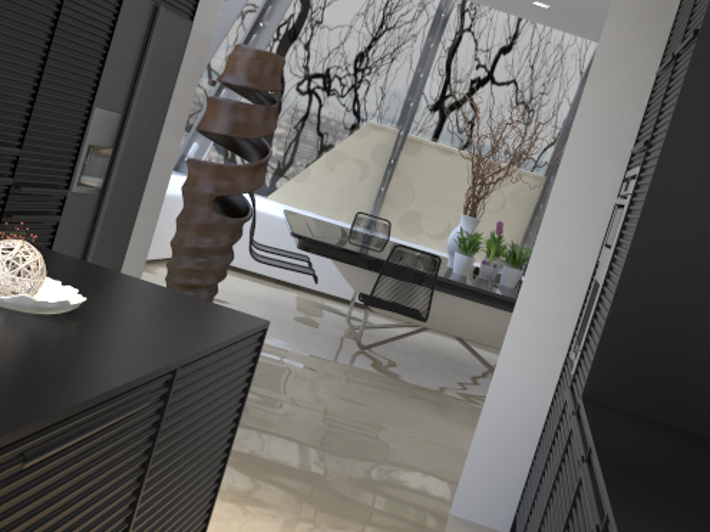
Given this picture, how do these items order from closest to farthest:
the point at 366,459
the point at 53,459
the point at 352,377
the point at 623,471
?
1. the point at 53,459
2. the point at 623,471
3. the point at 366,459
4. the point at 352,377

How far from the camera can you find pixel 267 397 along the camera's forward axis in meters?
6.87

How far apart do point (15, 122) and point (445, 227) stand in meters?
7.88

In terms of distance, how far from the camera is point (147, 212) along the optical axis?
22.9 feet

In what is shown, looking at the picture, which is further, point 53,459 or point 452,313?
point 452,313

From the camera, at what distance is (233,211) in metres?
7.94

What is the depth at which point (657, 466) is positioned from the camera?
323 cm

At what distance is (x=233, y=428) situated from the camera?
12.1 feet

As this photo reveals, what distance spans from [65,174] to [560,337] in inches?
90.9

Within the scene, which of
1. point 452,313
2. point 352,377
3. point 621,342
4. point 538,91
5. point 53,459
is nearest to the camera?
point 53,459

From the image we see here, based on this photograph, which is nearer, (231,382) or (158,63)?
(231,382)

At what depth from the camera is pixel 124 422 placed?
2.46m

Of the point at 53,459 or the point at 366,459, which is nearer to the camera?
the point at 53,459

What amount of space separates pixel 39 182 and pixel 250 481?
1.55 metres

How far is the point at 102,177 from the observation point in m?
6.11

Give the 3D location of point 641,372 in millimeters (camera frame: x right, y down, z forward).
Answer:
(921, 341, 4078)

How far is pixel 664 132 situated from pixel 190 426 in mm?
2032

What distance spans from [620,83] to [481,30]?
6613mm

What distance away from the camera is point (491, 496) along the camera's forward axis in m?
5.58

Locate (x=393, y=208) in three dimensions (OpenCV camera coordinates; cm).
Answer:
(38, -57, 1253)

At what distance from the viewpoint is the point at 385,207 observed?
12.5 m

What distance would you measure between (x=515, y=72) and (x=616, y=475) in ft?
31.1

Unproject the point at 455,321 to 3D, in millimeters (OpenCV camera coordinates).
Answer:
(740, 412, 9368)
